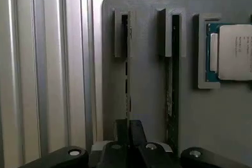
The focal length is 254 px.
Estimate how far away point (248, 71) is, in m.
0.190
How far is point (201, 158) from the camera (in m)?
0.097
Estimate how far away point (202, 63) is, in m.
0.193
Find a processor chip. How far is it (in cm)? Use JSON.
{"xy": [239, 51], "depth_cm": 18.9}
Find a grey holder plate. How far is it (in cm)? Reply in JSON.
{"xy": [148, 103], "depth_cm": 20.5}
